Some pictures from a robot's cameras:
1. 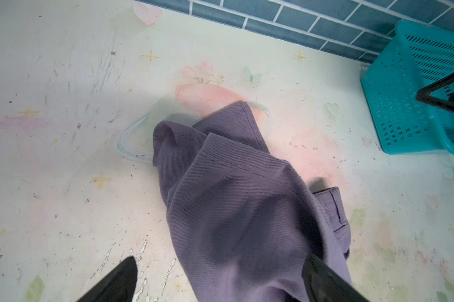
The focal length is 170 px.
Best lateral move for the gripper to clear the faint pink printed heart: right.
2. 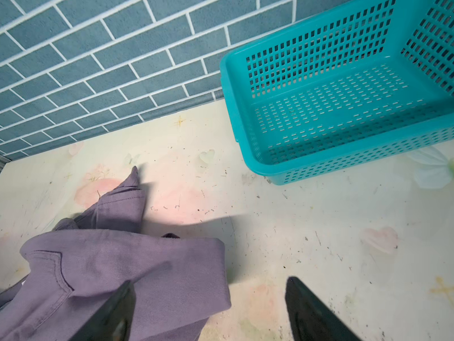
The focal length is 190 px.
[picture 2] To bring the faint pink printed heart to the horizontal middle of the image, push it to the left.
